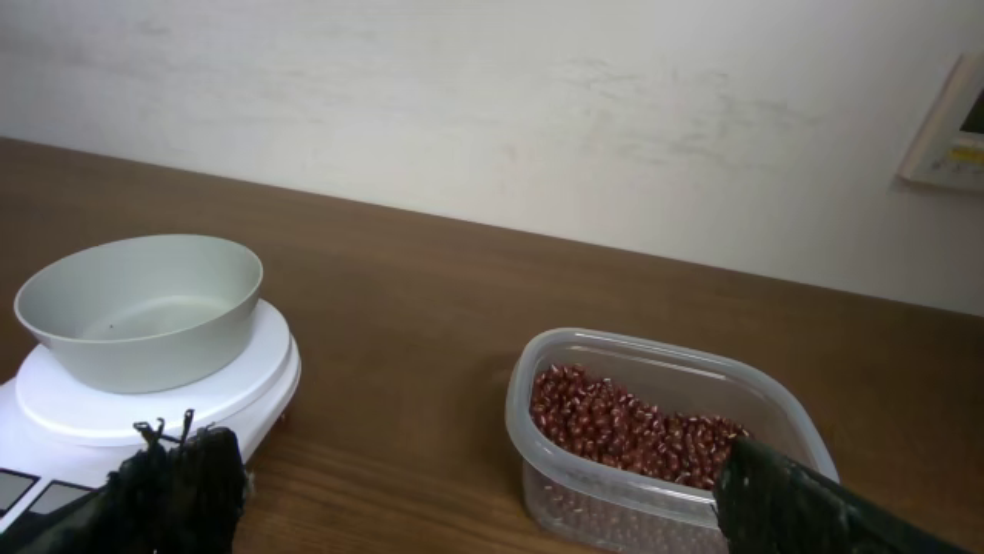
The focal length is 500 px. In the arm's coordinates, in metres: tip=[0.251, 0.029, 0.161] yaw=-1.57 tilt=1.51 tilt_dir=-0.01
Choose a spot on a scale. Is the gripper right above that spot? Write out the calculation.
Scale: at (69, 437)
Where the gripper would land: below the image
Gap right in the image ~ -0.198 m
Gap up in the image ~ 0.114 m
Image right, in the arm's axes = (cos(yaw), sin(yaw)) = (cos(-1.57), sin(-1.57)) = (0.001, -1.000)
Image up, in the arm's axes = (-sin(yaw), cos(yaw)) = (1.000, 0.001)
Move = gap right * image right + gap up * image up = -0.198 * (0.001, -1.000) + 0.114 * (1.000, 0.001) = (0.114, 0.198) m
Target = tip + move = (0.251, 0.029) + (0.114, 0.198) = (0.365, 0.227) m
Distance to move = sqrt(0.114**2 + 0.198**2) = 0.228 m
Lined up (within 0.02 m)? 0.228 >= 0.02, so no
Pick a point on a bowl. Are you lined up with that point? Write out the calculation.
Bowl: at (139, 307)
Where the gripper would land: below the image
Gap right in the image ~ -0.221 m
Gap up in the image ~ 0.213 m
Image right, in the arm's axes = (cos(yaw), sin(yaw)) = (cos(-1.57), sin(-1.57)) = (0.001, -1.000)
Image up, in the arm's axes = (-sin(yaw), cos(yaw)) = (1.000, 0.001)
Move = gap right * image right + gap up * image up = -0.221 * (0.001, -1.000) + 0.213 * (1.000, 0.001) = (0.213, 0.221) m
Target = tip + move = (0.251, 0.029) + (0.213, 0.221) = (0.464, 0.250) m
Distance to move = sqrt(0.213**2 + 0.221**2) = 0.307 m
Lined up (within 0.02 m)? 0.307 >= 0.02, so no
